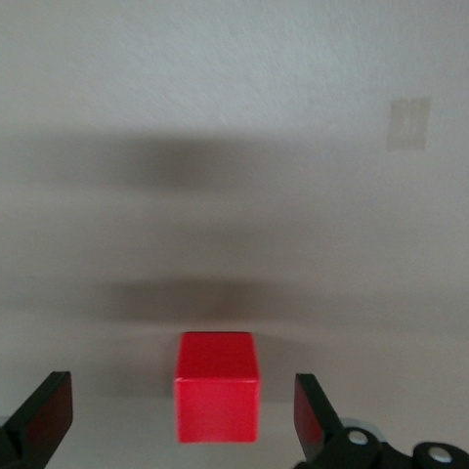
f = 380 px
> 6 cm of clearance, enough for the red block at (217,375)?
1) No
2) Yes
2
